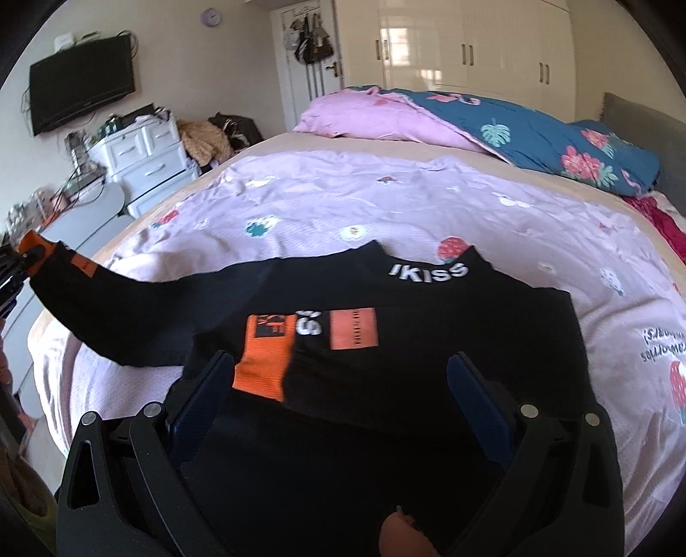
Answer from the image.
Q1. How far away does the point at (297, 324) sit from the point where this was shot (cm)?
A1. 24.8cm

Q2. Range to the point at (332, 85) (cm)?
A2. 238.6cm

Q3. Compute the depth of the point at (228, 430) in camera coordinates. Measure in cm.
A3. 16.6cm

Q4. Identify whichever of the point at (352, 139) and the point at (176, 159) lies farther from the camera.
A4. The point at (176, 159)

